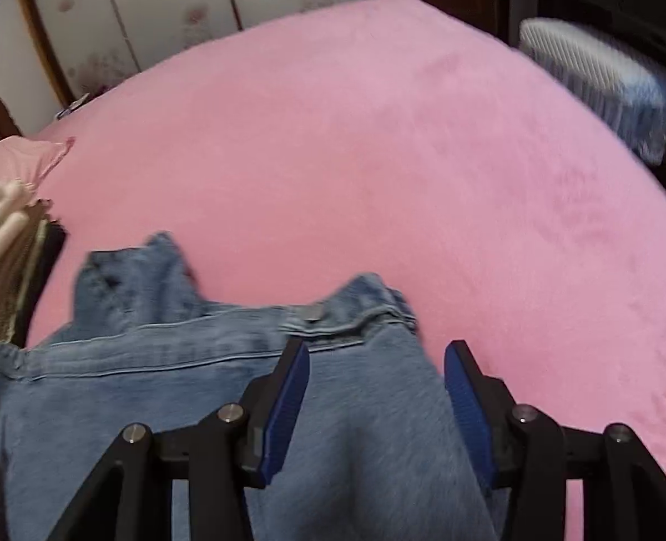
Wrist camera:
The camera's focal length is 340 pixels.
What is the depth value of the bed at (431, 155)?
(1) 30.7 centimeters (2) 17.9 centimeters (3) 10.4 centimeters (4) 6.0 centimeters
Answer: (1) 30.7 centimeters
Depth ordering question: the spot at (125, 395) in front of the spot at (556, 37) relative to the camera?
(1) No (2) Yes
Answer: (2) Yes
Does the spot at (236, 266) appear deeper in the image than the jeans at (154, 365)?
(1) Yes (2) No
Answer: (1) Yes
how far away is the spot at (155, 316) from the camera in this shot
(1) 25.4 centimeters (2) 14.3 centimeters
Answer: (1) 25.4 centimeters
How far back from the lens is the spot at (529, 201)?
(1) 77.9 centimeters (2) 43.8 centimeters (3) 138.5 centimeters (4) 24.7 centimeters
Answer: (4) 24.7 centimeters
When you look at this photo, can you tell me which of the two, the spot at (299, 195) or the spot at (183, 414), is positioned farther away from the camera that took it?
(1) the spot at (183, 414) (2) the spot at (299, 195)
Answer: (2) the spot at (299, 195)
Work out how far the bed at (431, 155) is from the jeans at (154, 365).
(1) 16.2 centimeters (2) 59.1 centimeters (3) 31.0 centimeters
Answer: (3) 31.0 centimeters
